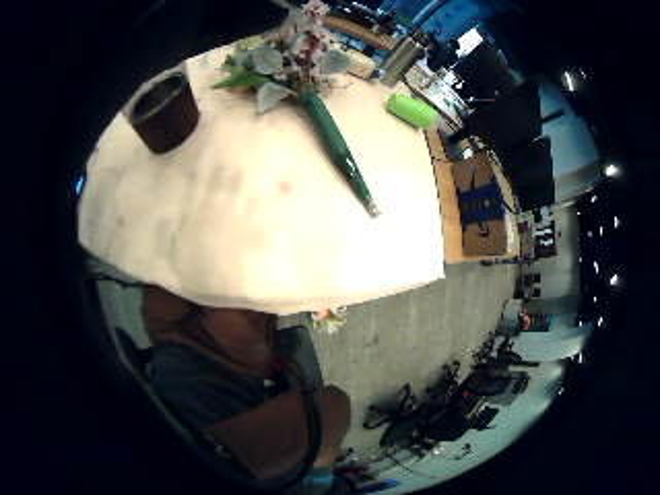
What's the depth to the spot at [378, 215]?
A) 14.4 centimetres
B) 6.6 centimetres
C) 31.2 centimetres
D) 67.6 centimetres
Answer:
C)
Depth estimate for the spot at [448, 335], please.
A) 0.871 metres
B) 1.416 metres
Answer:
B)
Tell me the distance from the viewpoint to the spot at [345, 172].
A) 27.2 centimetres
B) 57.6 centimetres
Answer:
A)
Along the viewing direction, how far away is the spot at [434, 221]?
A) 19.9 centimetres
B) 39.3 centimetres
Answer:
B)
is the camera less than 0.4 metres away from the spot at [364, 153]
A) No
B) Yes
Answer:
B)
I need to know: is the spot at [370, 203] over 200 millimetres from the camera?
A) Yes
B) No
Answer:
A)
